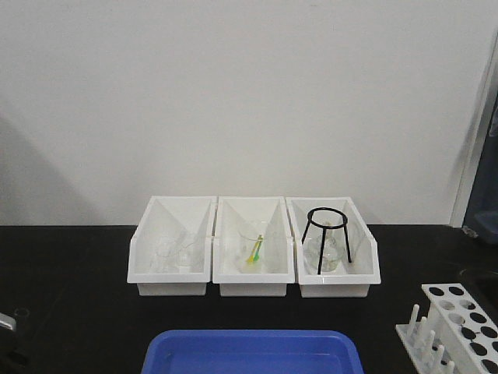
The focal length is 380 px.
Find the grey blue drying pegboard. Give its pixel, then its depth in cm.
(482, 214), 94.8 cm
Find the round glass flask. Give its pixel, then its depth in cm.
(331, 261), 83.9 cm
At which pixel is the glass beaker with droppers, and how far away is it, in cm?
(254, 238), 92.1 cm
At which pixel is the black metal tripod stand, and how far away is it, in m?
(310, 216), 0.898 m
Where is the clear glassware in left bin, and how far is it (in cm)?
(171, 255), 85.8 cm
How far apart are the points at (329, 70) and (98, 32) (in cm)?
50.5
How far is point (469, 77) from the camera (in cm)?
85.3
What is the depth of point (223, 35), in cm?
81.4
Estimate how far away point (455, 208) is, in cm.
98.0
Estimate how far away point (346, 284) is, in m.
0.736
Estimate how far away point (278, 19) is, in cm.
80.6
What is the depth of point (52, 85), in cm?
85.6
